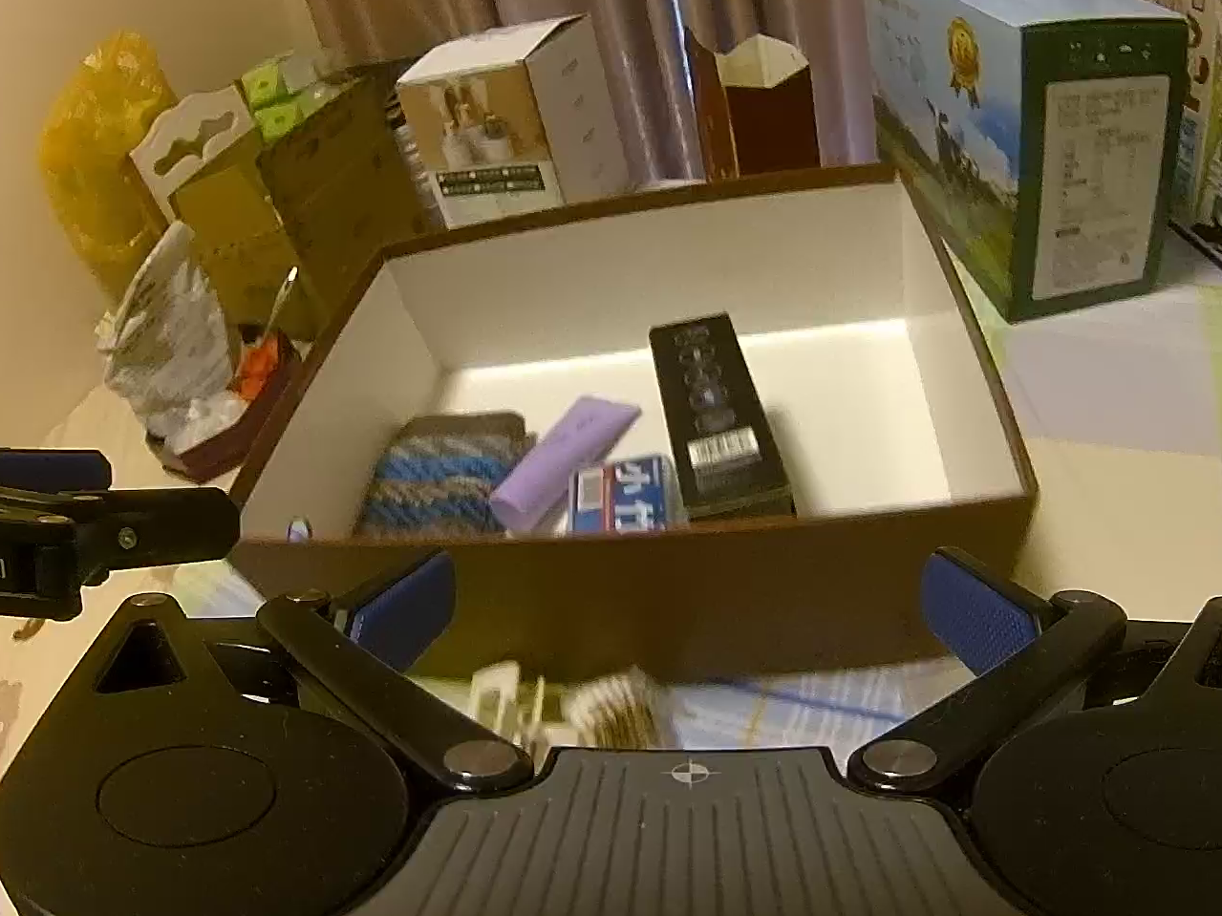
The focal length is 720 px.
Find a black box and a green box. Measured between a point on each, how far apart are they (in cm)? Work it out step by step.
Black box: pixel (730, 472), depth ≈ 29.5 cm
Green box: pixel (1027, 93), depth ≈ 33.8 cm
Gap across the image ≈ 25.8 cm
Depth gap = 33.8 - 29.5 = 4.3 cm
Straight-line distance = √(gap across the image² + depth gap²) = √(25.8² + 4.3²) = 26.2 cm
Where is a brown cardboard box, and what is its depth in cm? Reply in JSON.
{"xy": [751, 93], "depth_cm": 46.7}
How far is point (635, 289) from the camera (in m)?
0.46
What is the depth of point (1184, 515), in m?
0.31
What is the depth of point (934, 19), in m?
0.42
